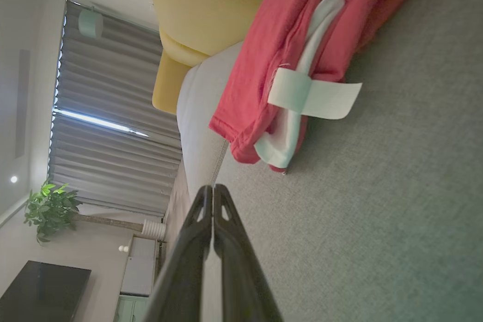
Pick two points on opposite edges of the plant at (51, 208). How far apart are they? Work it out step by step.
True size ≈ 73.6 cm
Edge pixels: (43, 241), (57, 188)
Size in pixels = sqrt((57 - 43)^2 + (241 - 188)^2) = 55 px
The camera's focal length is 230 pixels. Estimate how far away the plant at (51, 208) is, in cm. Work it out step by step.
Depth = focal length * true size / size in pixels = 230 * 73.6 / 55 = 307.8 cm
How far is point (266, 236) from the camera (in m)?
0.215
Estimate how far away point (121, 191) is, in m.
4.000
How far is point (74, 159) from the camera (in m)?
3.682
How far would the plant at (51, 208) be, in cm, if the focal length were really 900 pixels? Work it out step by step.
Depth = focal length * true size / size in pixels = 900 * 73.6 / 55 = 1204.4 cm
